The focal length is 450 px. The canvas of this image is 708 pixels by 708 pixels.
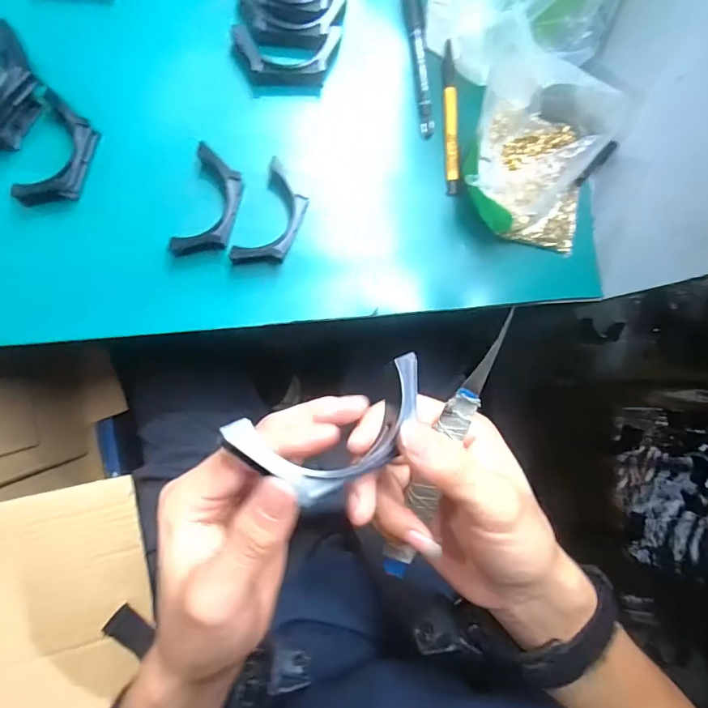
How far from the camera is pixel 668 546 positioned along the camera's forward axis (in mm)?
967

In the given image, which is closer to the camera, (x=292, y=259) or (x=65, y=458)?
(x=292, y=259)

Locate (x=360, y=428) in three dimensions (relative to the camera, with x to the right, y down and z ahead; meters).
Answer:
(0.003, 0.035, 0.213)

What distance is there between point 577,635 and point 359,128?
40.9cm

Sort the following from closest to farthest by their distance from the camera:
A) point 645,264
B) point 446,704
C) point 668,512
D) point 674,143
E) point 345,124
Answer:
1. point 446,704
2. point 674,143
3. point 645,264
4. point 345,124
5. point 668,512

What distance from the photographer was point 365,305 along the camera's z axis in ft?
1.320

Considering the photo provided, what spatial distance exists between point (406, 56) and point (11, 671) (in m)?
0.653

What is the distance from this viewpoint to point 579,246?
0.423m

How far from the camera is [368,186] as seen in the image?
0.414m

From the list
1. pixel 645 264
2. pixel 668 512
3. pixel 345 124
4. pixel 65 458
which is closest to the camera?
pixel 645 264

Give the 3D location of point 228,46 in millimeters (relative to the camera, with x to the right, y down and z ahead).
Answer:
(-109, -267, 395)

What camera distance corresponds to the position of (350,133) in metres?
0.412

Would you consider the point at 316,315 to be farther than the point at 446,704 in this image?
Yes

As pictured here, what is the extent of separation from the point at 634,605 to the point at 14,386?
1.155 m

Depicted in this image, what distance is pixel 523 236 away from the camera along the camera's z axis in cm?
40.7

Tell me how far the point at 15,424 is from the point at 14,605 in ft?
0.640

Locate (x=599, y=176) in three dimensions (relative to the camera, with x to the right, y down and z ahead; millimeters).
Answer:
(223, -162, 413)

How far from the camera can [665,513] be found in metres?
0.969

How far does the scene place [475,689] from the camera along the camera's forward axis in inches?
11.24

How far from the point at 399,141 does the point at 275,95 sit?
11.7 cm

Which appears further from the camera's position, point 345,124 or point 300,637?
point 345,124

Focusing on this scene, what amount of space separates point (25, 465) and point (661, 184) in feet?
2.282

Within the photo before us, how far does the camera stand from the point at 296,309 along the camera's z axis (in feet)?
1.316
